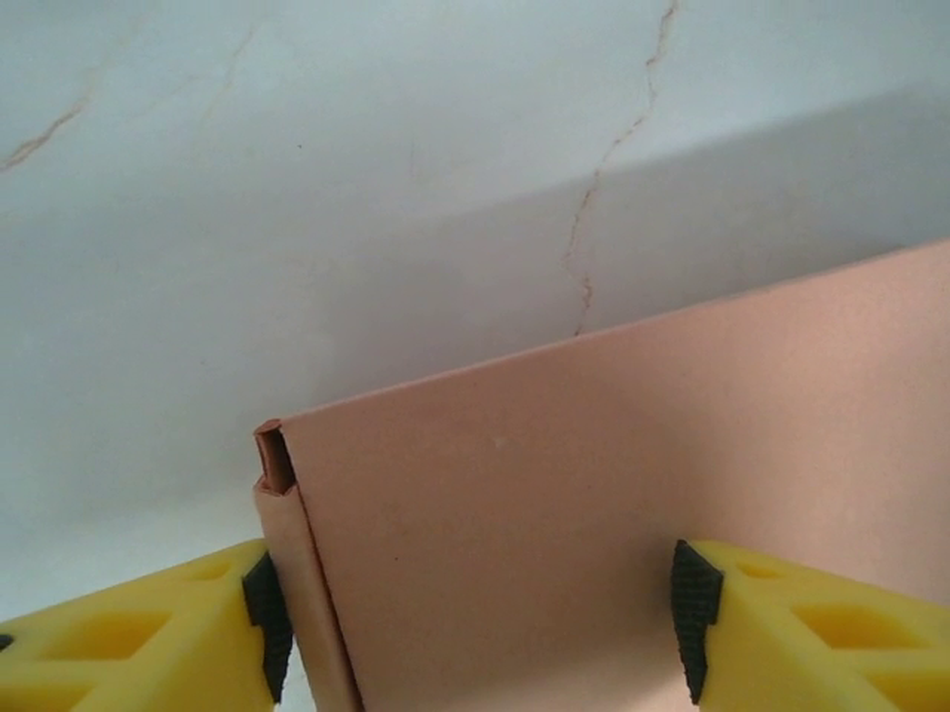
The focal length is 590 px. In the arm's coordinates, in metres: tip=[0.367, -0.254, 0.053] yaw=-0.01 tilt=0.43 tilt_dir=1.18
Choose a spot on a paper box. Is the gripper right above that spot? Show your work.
Paper box: at (472, 525)
Spot straight below the gripper: (485, 572)
Gap right in the image ≈ -0.003 m
Gap up in the image ≈ 0.010 m
Image right, in the arm's axes = (cos(yaw), sin(yaw)) = (cos(-0.01), sin(-0.01)) = (1.000, -0.010)
Image up, in the arm's axes = (-sin(yaw), cos(yaw)) = (0.010, 1.000)
Move = gap right · image right + gap up · image up = -0.003 · (1.000, -0.010) + 0.010 · (0.010, 1.000) = (-0.003, 0.010) m
Goal = tip + move = (0.367, -0.254) + (-0.003, 0.010) = (0.364, -0.244) m
Distance to move = √((-0.003)² + 0.010²) = 0.010 m
Lined up (within 0.02 m)? 0.010 < 0.02, so yes
